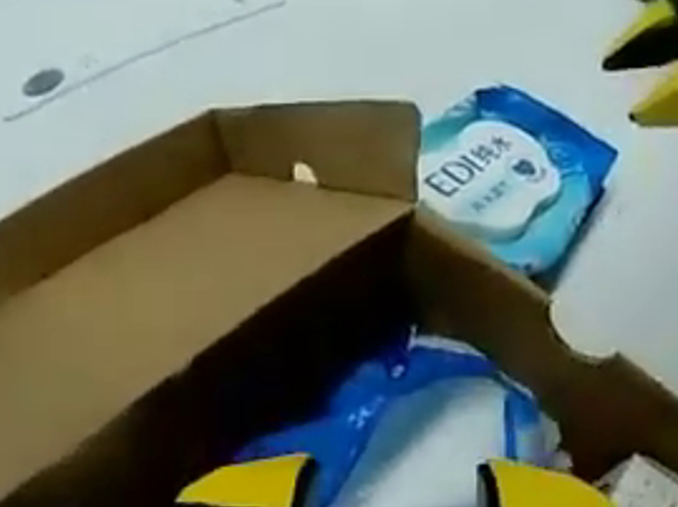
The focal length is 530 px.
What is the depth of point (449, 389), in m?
0.184
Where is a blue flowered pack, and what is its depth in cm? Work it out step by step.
Pixel: (512, 170)
Edge pixels: (434, 121), (583, 221)
Apparent size = √((583 - 434)² + (221 - 121)²) = 179 px
Physical size ≈ 10.8 cm
Depth = focal length · physical size / apparent size = 530 · 10.8 / 179 = 32.0 cm
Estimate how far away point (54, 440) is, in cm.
11.9
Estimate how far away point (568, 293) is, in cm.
29.1
